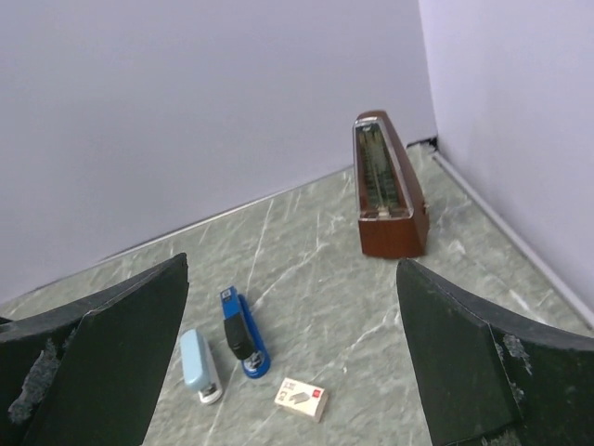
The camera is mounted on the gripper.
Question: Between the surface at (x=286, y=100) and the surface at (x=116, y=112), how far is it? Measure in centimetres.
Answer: approx 31.6 centimetres

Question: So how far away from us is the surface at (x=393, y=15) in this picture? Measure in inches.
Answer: It's about 24.3 inches away.

